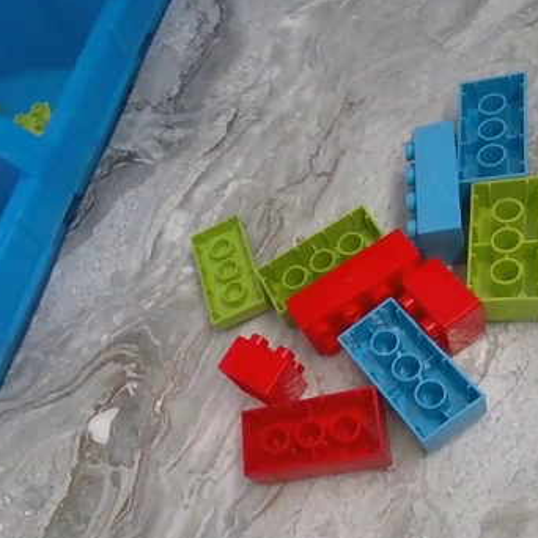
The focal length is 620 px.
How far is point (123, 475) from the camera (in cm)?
33.1
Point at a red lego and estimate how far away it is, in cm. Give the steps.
Pixel: (329, 434)
Opposite edges: (242, 445), (386, 426)
Apparent size = sqrt((386 - 242)^2 + (445 - 426)^2) = 145 px
True size ≈ 6.6 cm
Depth = focal length * true size / apparent size = 620 * 6.6 / 145 = 28.2 cm
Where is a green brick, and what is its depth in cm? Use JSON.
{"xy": [507, 265], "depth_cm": 27.1}
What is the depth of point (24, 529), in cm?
34.4
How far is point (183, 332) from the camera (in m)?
0.354
